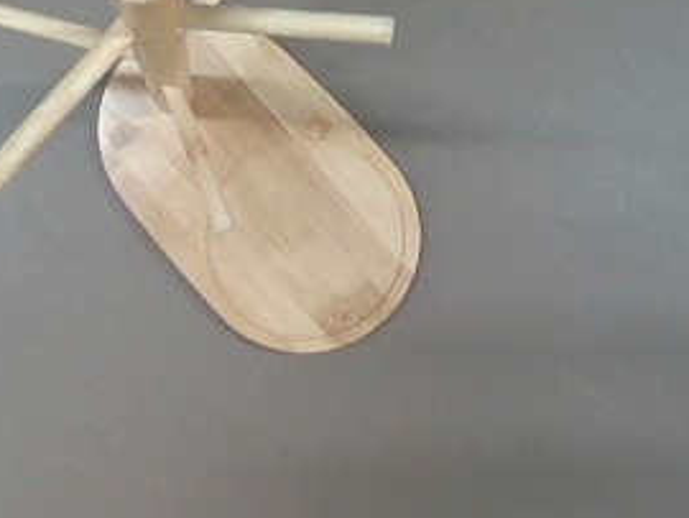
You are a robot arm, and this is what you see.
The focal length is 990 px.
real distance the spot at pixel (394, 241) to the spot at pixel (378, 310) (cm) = 4.2
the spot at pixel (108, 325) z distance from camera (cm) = 59.4
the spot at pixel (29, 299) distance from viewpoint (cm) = 58.6
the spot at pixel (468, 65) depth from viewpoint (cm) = 62.2
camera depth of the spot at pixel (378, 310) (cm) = 60.7
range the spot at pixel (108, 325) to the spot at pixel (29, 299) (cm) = 5.0
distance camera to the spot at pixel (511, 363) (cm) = 63.0
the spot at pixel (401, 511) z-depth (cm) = 62.3
